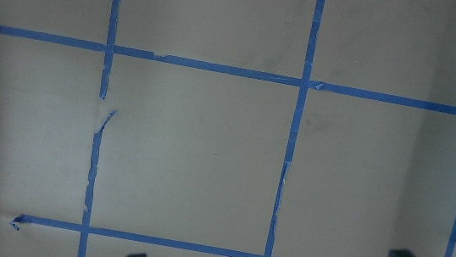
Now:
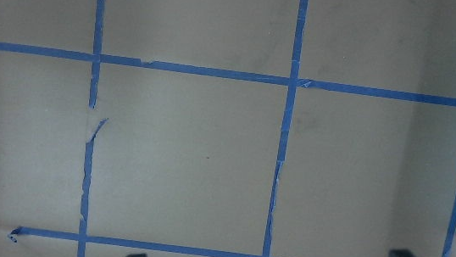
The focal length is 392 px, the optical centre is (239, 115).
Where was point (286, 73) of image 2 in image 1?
[298, 74]
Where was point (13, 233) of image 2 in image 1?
[15, 221]
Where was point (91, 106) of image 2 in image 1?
[102, 97]
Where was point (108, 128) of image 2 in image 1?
[118, 120]
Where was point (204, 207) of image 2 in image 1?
[209, 204]
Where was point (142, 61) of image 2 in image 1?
[156, 54]
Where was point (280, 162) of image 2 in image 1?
[287, 163]
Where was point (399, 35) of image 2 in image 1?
[412, 42]
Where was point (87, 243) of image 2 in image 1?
[90, 235]
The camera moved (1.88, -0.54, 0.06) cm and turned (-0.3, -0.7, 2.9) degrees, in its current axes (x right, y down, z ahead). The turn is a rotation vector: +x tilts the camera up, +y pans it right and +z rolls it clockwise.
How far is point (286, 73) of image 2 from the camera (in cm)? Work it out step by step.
Match in image 1: (298, 74)
Lens distortion: small
Corrected for the turn = (298, 74) rotated by (0.3, 0.7, -2.9) degrees = (301, 69)
Shift in x = 301 − 286 = 15 px
Pixels from centre = 301 − 239 = 62 px
Depth = (focal length × move right − pixels from centre × move ahead) ÷ shift = (392 × 1.88 − 62 × 0.06) ÷ 15 = (736.96 − 3.72) ÷ 15 = 733.24 ÷ 15 = 48.9 cm
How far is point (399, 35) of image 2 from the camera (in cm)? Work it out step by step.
Match in image 1: (412, 42)
Lens distortion: small
Corrected for the turn = (412, 42) rotated by (0.3, 0.7, -2.9) degrees = (414, 31)
Shift in x = 414 − 399 = 15 px
Pixels from centre = 414 − 239 = 175 px
Depth = (focal length × move right − pixels from centre × move ahead) ÷ shift = (392 × 1.88 − 175 × 0.06) ÷ 15 = (736.96 − 10.5) ÷ 15 = 726.46 ÷ 15 = 48.4 cm
